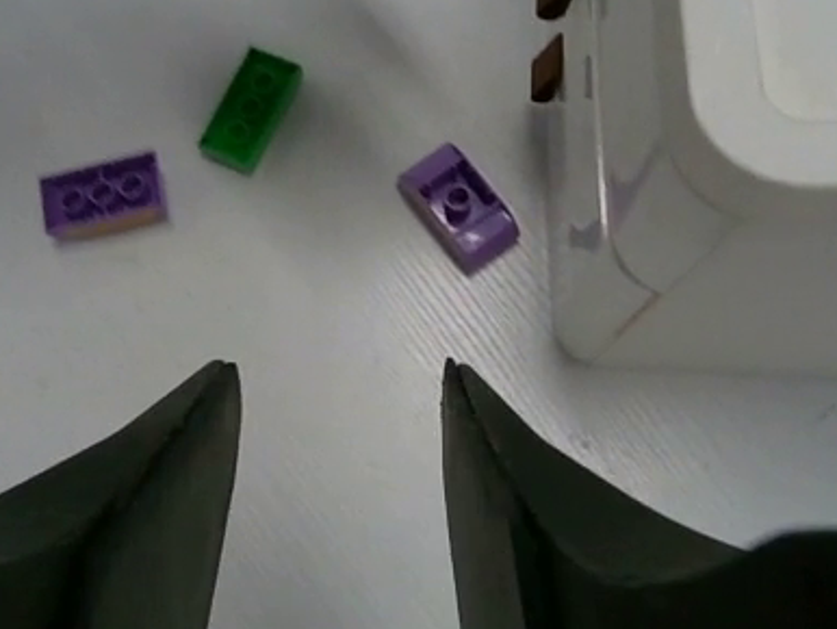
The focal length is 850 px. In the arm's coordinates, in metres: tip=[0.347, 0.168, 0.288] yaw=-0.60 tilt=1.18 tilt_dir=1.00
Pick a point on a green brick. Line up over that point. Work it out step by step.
Green brick: at (248, 118)
Where the gripper would land: (399, 482)
Gap right in the picture ≈ -0.081 m
Gap up in the picture ≈ 0.187 m
Picture right, in the arm's axes = (cos(yaw), sin(yaw)) = (cos(-0.60), sin(-0.60)) = (0.825, -0.565)
Picture up, in the arm's axes = (-sin(yaw), cos(yaw)) = (0.565, 0.825)
Move = gap right × picture right + gap up × picture up = -0.081 × (0.825, -0.565) + 0.187 × (0.565, 0.825) = (0.039, 0.200) m
Goal = tip + move = (0.347, 0.168) + (0.039, 0.200) = (0.386, 0.368) m
Length of the move = √(0.039² + 0.200²) = 0.204 m
Lined up before the move (within 0.02 m)? 0.204 ≥ 0.02, so no
